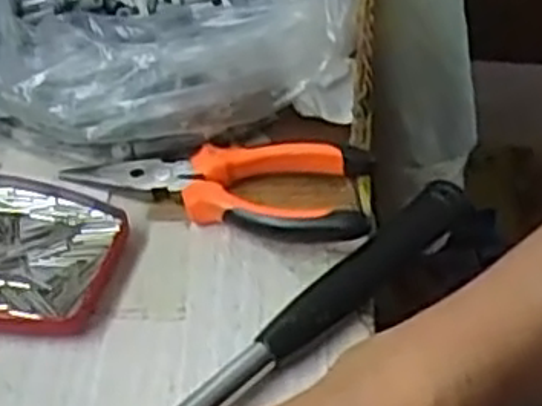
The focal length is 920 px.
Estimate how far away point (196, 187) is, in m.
0.44
